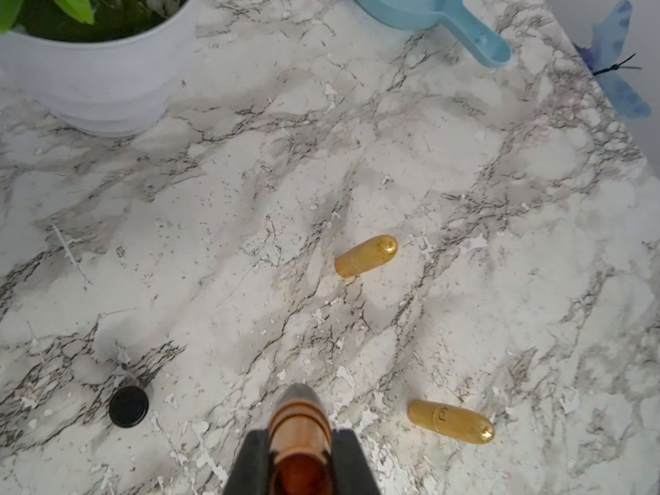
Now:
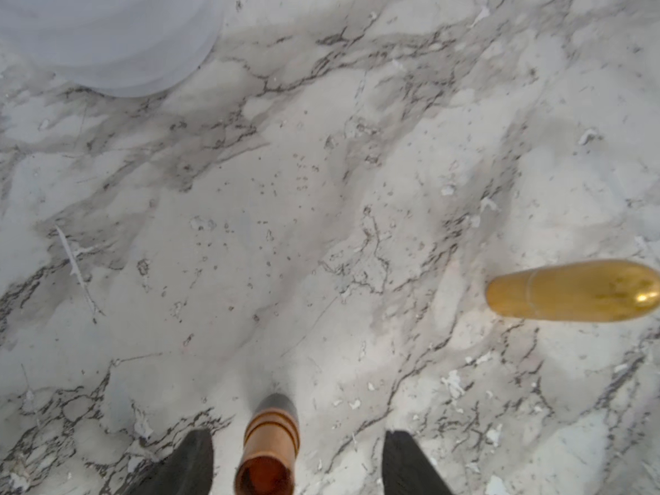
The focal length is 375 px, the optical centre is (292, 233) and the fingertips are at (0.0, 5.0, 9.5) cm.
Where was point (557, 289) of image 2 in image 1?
[363, 252]
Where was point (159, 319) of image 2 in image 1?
[133, 285]
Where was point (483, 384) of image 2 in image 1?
[334, 316]
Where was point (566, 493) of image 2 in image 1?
[377, 371]
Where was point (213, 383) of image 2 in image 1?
[173, 325]
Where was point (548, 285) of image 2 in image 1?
[359, 251]
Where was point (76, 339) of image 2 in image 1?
[71, 301]
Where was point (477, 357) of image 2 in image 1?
[330, 301]
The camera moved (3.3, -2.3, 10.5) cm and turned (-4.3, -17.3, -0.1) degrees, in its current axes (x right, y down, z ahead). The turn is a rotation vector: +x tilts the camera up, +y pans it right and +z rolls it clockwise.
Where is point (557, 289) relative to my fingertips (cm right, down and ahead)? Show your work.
Same point in image 1: (363, 252)
Lens distortion: small
Without the rotation = (363, 252) rotated by (4.3, 17.3, 0.1) degrees = (491, 224)
Disparity in x = 491 - 557 = -66 px
Pixels from centre = 491 - 292 = 199 px
Depth = (focal length · move right - pixels from centre · move ahead) / disparity = (375 · 3.3 - 199 · 10.5) / (-66) = (1237.5 - 2089.5) / (-66) = -852 / (-66) = 12.9 cm
Right of the camera = (x - centre x) · depth / focal length = (557 - 292) · 12.9 / 375 = 9.1 cm
Down from the camera = (y - centre y) · depth / focal length = (289 - 233) · 12.9 / 375 = 1.9 cm
Offset = (right, down, depth) - fingertips = (9.1, 1.9, 12.9) - (0.0, 5.0, 9.5) = (9.1, -3.1, 3.4) cm
Between the fingers? no
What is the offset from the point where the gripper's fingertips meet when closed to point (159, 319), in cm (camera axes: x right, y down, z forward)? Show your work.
Same point in image 1: (133, 285)
Lens distortion: small
Without the rotation = (133, 285) rotated by (4.3, 17.3, 0.1) degrees = (255, 253)
Disparity in x = 255 - 159 = 96 px
Pixels from centre = 255 - 292 = -37 px
Depth = (focal length · move right - pixels from centre · move ahead) / disparity = (375 · 3.3 - (-37) · 10.5) / 96 = (1237.5 - (-388.5)) / 96 = 1626 / 96 = 16.9 cm
Right of the camera ≈ -6.0 cm
Down from the camera ≈ 3.6 cm
Offset = (right, down, depth) - fingertips = (-6.0, 3.6, 16.9) - (0.0, 5.0, 9.5) = (-6.0, -1.4, 7.4) cm
Between the fingers? no
